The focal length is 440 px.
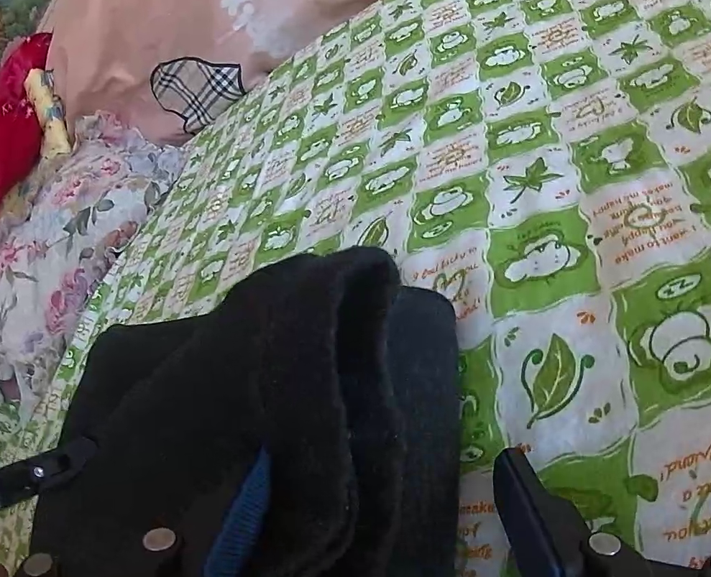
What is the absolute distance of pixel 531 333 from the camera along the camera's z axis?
0.408ft

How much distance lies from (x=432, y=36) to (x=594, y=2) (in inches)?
5.04

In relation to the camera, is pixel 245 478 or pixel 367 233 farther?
pixel 367 233

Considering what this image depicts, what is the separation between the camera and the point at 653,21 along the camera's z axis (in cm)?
17.7

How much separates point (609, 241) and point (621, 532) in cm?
9.0

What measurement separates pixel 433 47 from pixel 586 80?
0.140 metres

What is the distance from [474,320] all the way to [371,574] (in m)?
0.086

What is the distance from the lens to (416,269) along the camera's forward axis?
173 millimetres

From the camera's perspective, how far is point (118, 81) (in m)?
0.528

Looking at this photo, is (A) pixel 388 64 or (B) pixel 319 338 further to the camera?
(A) pixel 388 64

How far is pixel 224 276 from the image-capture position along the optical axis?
29.1cm

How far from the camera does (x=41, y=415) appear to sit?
1.330 ft

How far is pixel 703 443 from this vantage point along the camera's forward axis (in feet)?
0.232

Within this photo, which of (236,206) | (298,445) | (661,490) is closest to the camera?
(661,490)

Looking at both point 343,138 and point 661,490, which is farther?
point 343,138

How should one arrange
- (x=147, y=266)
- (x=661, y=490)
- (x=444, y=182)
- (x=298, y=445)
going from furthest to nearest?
(x=147, y=266)
(x=444, y=182)
(x=298, y=445)
(x=661, y=490)

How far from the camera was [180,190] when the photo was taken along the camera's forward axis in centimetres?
48.9

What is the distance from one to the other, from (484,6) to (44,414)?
591mm

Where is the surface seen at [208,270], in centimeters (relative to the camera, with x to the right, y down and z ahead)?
(-10.9, -1.5, 31.4)

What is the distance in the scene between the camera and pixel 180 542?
0.223 ft

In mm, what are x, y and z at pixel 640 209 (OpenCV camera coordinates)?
(93, -29, 123)

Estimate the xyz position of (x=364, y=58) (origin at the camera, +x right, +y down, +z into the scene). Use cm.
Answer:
(0.5, -19.6, 33.9)

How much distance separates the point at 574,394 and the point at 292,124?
32.5 cm
